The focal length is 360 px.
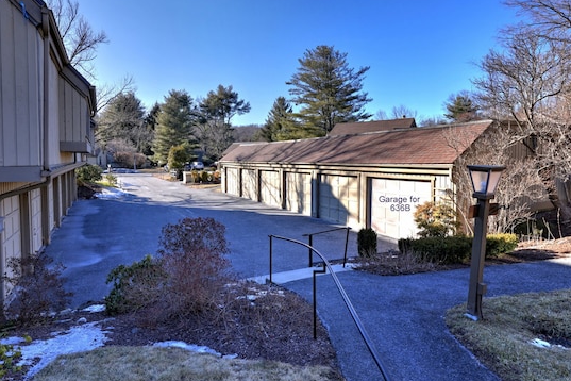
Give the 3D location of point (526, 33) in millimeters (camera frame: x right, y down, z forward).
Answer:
(9292, -6042, 13960)

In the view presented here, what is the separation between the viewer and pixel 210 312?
5065 millimetres

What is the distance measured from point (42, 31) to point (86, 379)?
589 centimetres

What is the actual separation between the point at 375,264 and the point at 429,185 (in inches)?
196

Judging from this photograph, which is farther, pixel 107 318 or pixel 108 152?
pixel 108 152

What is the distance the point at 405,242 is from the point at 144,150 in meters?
61.0

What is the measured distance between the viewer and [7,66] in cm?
575

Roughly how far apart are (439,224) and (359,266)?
408cm

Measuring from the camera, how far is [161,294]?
5379mm

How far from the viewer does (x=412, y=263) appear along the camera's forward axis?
8403 millimetres

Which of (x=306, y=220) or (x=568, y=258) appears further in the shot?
(x=306, y=220)

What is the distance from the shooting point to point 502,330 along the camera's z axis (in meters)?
4.65

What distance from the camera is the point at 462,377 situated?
365cm

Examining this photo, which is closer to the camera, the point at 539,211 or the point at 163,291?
the point at 163,291

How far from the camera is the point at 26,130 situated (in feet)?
19.5

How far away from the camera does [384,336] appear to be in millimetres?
4589

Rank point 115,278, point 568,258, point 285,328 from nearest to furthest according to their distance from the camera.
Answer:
point 285,328
point 115,278
point 568,258

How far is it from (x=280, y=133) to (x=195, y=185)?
15.1 m

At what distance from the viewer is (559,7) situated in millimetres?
13984

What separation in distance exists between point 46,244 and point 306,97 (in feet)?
112

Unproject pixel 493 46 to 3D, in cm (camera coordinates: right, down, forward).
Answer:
(815, -564, 1418)

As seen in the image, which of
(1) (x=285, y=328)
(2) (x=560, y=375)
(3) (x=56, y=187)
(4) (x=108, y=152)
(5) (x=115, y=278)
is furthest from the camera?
(4) (x=108, y=152)

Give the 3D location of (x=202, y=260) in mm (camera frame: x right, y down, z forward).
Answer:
(-1168, 979, 5128)
